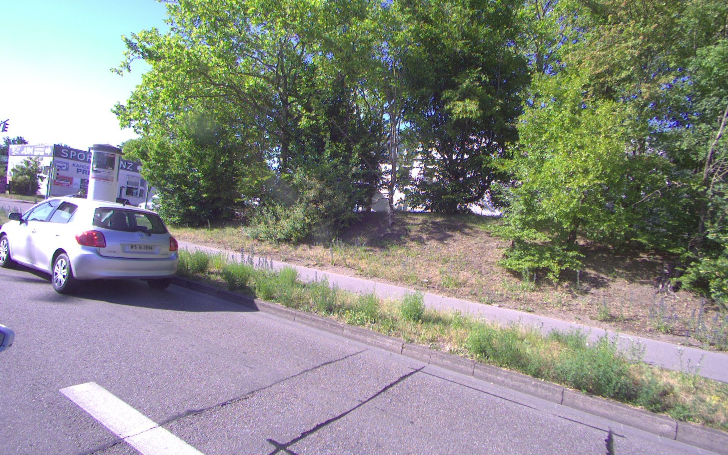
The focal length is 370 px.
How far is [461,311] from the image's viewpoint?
6697 millimetres

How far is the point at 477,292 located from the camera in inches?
369

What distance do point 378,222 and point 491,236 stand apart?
14.7 ft

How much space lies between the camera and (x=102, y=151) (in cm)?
2072

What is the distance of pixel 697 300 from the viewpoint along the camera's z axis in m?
8.33

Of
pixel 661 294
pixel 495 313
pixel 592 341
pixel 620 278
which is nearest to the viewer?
pixel 592 341

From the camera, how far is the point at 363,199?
16156 mm

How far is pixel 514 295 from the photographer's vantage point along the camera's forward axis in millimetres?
9118

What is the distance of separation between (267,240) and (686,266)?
12.9m

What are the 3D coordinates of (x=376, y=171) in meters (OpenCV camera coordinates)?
(0.51, -2.98, 17.38)

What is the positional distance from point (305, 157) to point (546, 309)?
1196cm

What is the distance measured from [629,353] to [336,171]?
1226 cm

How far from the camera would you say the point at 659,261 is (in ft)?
32.7

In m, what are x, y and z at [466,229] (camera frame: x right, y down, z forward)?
(3.64, -0.27, 13.46)

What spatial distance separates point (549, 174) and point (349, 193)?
795cm

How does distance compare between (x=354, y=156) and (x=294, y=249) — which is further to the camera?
(x=354, y=156)

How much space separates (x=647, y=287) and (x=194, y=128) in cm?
1847

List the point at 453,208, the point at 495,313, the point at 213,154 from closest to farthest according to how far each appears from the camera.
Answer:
the point at 495,313 → the point at 453,208 → the point at 213,154

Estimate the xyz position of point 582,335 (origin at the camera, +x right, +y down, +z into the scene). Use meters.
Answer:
(3.33, 1.45, 5.74)

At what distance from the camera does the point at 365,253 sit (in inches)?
494

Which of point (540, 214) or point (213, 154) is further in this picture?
point (213, 154)

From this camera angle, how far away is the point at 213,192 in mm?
16826

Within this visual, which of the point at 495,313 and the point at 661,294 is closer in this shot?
the point at 495,313
